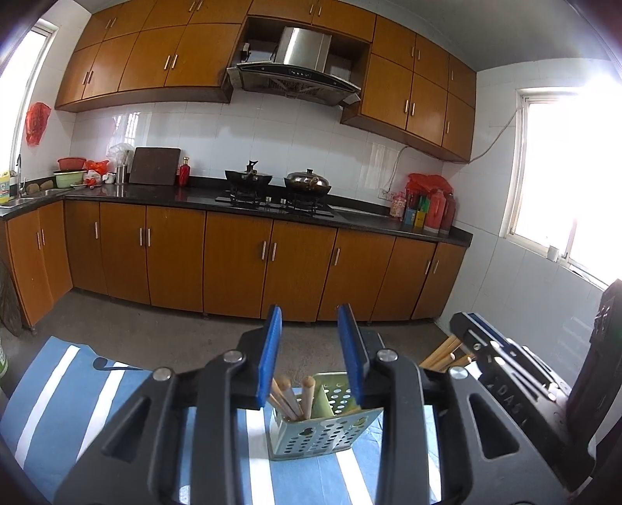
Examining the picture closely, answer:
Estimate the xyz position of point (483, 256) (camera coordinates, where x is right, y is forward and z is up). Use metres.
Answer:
(1.360, 1.520, -0.028)

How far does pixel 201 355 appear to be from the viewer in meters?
1.15

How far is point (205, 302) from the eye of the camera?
1.41 metres

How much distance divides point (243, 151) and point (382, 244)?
122.8cm

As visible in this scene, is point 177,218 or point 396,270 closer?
point 177,218

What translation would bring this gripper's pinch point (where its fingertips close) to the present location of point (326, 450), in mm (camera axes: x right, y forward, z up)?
(25, 136, -261)

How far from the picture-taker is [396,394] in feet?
0.20

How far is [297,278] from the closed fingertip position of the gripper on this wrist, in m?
1.35

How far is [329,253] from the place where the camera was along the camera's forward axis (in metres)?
1.46

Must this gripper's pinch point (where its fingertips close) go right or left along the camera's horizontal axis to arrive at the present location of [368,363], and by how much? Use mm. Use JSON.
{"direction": "right", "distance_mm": 22}

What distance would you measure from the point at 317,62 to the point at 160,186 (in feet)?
4.74

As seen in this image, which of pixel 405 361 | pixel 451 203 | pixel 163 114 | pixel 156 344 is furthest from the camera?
pixel 451 203

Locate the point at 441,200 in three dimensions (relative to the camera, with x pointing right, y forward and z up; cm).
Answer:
(105.6, 169.3, 42.7)

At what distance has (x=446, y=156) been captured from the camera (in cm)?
180.2

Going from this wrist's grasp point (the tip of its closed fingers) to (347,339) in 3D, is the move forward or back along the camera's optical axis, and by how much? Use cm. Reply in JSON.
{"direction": "back", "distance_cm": 3.4}

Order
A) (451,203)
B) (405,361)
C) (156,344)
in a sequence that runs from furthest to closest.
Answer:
(451,203) > (156,344) > (405,361)

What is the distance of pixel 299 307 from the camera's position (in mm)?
1557

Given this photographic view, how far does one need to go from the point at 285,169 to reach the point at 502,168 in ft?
5.75

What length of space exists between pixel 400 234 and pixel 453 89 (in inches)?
56.66

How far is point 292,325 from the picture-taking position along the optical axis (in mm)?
1627

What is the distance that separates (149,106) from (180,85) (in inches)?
22.92

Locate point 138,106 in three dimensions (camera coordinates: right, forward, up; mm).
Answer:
(-1438, 1323, 1232)

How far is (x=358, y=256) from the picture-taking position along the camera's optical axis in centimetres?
150.8

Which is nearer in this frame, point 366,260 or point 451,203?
point 366,260

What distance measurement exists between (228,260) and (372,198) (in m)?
1.32

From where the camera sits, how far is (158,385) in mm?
61
